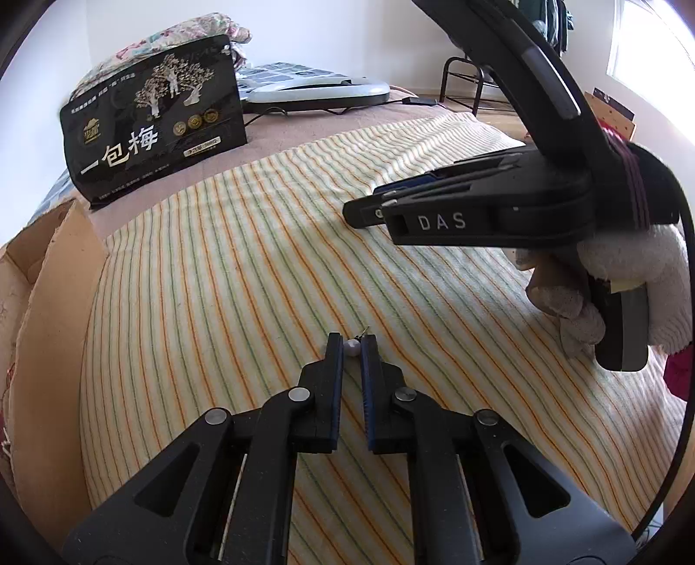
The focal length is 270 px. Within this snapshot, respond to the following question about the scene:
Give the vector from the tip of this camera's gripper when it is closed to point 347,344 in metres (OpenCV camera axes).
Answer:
(0.000, -0.002, -0.009)

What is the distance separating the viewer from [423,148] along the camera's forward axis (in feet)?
0.834

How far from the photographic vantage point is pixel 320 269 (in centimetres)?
15.4

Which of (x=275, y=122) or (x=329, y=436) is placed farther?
(x=275, y=122)

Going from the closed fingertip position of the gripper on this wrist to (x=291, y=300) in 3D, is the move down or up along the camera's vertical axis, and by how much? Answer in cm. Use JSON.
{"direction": "up", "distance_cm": 2.1}

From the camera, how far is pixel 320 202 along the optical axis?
193mm

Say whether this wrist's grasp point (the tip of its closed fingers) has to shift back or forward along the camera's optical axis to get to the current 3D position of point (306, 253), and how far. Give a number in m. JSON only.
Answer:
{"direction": "forward", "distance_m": 0.031}

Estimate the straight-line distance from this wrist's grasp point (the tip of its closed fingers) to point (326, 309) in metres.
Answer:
0.021

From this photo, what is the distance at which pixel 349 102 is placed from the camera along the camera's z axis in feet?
1.077

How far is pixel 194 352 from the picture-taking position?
0.118 metres

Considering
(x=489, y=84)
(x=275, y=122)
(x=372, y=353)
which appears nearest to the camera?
(x=372, y=353)

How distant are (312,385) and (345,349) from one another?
0.123 ft

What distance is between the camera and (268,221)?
0.181 meters

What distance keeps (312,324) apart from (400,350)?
4.5cm

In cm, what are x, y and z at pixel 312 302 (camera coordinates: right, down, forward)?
(-1.9, 1.5, 14.0)

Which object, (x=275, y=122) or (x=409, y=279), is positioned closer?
(x=409, y=279)

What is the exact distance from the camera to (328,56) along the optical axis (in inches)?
47.76

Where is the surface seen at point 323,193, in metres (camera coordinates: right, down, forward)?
(-0.019, -0.063, 0.200)

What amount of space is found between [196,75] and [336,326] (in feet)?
1.010

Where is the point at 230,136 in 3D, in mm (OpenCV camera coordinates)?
(-140, -162, 264)

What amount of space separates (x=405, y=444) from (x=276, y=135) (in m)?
0.334

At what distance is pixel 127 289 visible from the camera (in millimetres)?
141

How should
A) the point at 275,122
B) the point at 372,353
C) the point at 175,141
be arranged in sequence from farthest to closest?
1. the point at 275,122
2. the point at 175,141
3. the point at 372,353

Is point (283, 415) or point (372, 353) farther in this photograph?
point (372, 353)

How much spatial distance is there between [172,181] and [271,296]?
0.692ft

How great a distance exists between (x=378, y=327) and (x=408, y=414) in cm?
6.3

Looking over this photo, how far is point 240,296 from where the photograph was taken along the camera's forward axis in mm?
141
